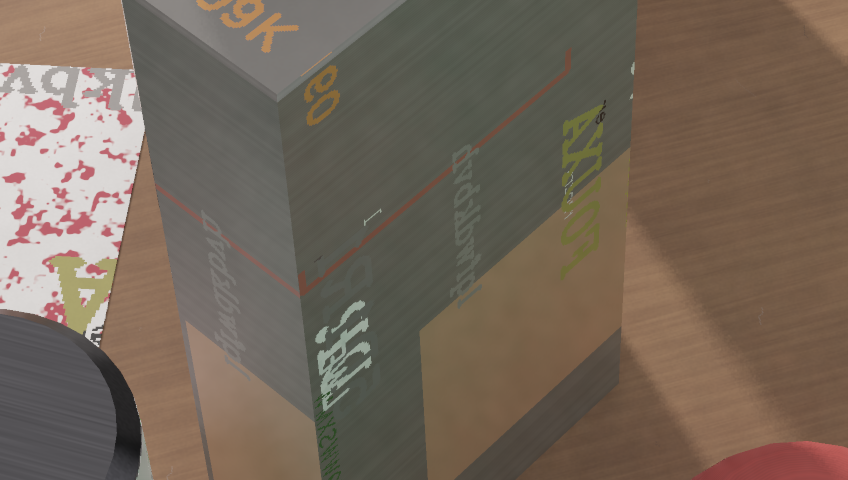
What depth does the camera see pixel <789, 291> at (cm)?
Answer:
Looks like 63.2 centimeters.
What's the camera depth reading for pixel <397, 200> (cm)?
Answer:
48.0 centimeters.
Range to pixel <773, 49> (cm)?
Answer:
Approximately 68.2 centimeters.
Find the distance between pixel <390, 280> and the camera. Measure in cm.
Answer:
Pixel <390, 280> sits about 49.6 centimeters away.
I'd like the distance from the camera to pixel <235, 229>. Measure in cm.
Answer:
Depth: 47.4 centimeters.
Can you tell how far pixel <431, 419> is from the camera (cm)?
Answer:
Estimated at 54.5 centimeters.
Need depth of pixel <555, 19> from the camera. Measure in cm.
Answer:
Close to 48.8 centimeters.
